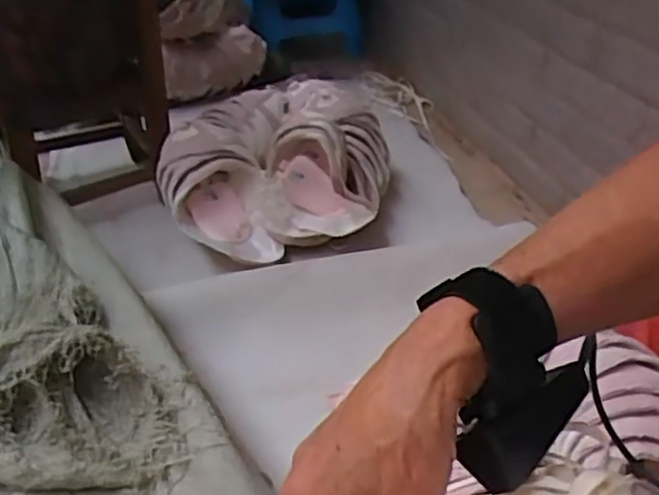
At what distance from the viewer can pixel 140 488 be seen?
0.584 metres

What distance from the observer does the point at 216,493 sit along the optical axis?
0.563 m

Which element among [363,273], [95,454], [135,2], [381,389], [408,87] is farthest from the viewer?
[408,87]

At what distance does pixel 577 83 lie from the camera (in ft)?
3.348

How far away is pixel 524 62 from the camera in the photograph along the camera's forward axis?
1.178 meters

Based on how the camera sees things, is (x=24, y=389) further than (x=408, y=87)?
No

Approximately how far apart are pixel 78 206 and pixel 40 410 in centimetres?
69.1

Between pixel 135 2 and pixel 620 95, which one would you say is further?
pixel 135 2

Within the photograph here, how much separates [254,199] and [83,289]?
0.436 metres

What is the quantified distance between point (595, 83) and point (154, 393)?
727 millimetres

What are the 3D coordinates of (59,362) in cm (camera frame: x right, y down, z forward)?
(-24.8, 10.6, 63.5)

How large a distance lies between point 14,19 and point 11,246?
0.462 m

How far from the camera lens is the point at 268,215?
1.138 meters

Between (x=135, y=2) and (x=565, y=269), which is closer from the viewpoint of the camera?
(x=565, y=269)

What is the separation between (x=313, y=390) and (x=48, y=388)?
0.365m

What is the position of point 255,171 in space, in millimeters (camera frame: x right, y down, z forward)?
(-125, -129, 1175)

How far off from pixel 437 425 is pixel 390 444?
0.066 ft

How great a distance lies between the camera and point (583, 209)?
31.9 cm

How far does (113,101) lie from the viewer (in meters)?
1.353

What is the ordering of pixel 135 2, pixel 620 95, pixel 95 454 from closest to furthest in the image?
1. pixel 95 454
2. pixel 620 95
3. pixel 135 2

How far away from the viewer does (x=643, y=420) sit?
63.6cm

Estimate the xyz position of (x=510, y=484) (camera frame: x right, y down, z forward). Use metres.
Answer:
(0.081, 0.106, 0.308)

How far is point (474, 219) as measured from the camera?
122.4 centimetres
